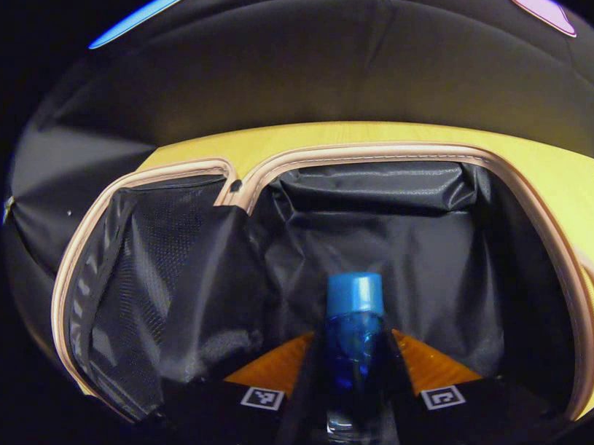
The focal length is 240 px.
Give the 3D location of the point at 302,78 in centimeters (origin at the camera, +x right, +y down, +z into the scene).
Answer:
(-0.8, -23.1, 27.8)

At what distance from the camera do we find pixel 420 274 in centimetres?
17.5

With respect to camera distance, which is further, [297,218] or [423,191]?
[297,218]

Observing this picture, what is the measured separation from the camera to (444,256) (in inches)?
7.04

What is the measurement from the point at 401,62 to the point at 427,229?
0.252 meters

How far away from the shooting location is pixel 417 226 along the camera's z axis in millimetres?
200

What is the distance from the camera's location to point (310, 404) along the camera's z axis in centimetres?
6.7

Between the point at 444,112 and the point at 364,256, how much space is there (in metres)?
0.311

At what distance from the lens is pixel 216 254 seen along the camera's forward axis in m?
0.136

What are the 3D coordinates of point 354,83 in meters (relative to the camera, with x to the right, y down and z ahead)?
(0.066, -0.226, 0.274)

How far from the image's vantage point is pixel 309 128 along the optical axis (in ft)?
1.239

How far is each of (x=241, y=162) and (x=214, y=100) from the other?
0.138m

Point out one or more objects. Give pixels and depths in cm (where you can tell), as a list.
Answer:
- mesh pocket (135, 283)
- suitcase (528, 203): 11.4 cm
- blue bottle (353, 356): 11.1 cm

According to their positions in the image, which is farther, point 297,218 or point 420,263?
point 297,218

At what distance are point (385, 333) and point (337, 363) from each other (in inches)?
1.43

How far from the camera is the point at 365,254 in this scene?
0.196 m

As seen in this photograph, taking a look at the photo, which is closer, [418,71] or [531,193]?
[531,193]

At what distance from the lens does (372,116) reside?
0.343m
